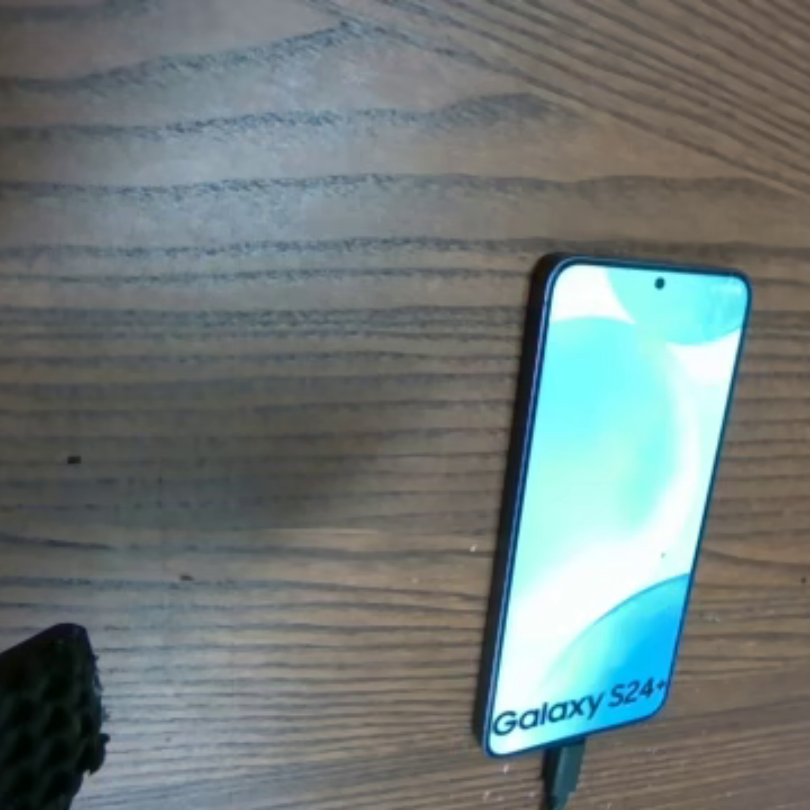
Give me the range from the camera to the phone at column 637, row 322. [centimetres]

The phone sits about 20.5 centimetres away.

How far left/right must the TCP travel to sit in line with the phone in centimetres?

Close to 5.3 centimetres right.

